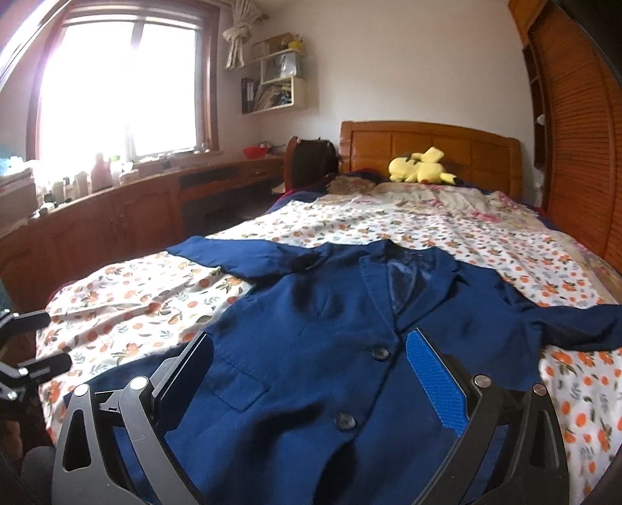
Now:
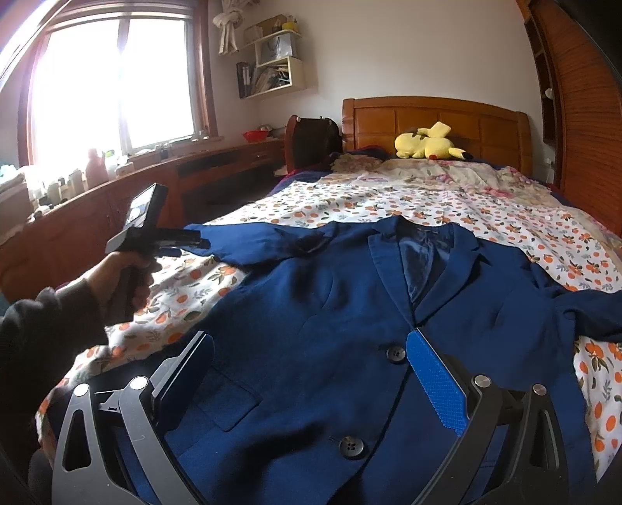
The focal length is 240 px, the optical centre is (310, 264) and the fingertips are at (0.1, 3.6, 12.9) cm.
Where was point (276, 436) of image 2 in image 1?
[283, 414]
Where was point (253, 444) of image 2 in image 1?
[264, 420]
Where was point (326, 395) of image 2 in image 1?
[323, 383]
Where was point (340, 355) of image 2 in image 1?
[335, 353]
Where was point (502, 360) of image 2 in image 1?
[473, 362]
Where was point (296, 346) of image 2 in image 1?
[297, 346]
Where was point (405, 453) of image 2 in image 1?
[388, 426]
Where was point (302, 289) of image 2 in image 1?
[302, 300]
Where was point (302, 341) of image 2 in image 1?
[302, 342]
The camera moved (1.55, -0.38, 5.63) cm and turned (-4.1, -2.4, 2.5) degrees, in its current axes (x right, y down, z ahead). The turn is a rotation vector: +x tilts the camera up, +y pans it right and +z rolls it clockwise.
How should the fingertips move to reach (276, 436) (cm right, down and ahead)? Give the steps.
In image 1: (283, 414)
Lens distortion: too large to triangulate
Depth by eye ≈ 14.7 cm
Right of the camera ≈ -2.6 cm
Down from the camera ≈ 13.2 cm
From the fingertips = (right, down, depth) - fingertips = (-2.6, 13.2, 14.7) - (0.1, 3.6, 12.9) = (-2.7, 9.6, 1.8) cm
Would closing now pinch that exact spot? no
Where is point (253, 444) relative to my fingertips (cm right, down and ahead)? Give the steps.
In image 1: (264, 420)
Lens distortion: too large to triangulate
Depth by eye ≈ 13.9 cm
Right of the camera ≈ -4.3 cm
Down from the camera ≈ 13.6 cm
From the fingertips = (right, down, depth) - fingertips = (-4.3, 13.6, 13.9) - (0.1, 3.6, 12.9) = (-4.4, 10.0, 1.0) cm
Would closing now pinch that exact spot? no
